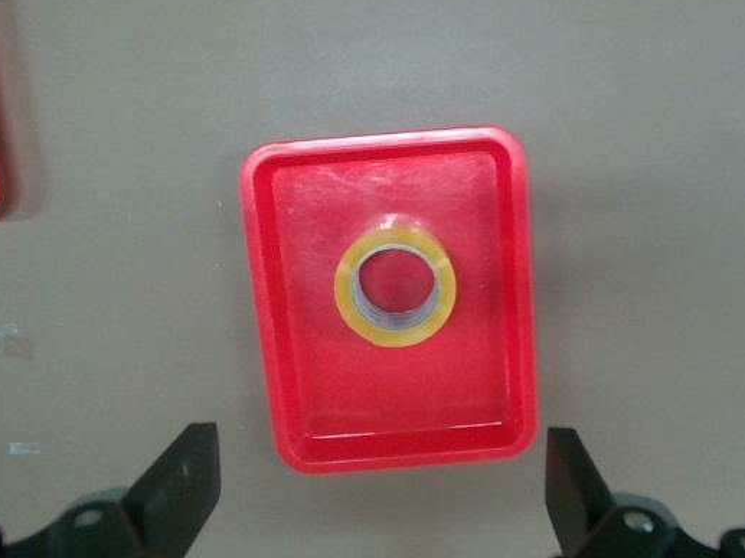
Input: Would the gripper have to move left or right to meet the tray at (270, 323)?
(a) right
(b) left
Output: b
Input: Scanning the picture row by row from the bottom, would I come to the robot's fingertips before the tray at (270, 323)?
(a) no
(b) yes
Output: b
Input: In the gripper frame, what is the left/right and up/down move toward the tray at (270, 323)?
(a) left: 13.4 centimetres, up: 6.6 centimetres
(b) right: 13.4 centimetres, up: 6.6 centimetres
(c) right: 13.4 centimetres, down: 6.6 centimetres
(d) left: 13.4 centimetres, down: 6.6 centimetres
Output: d
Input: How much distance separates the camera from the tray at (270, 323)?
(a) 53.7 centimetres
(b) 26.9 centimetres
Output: a
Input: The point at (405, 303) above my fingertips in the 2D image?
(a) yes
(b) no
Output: a
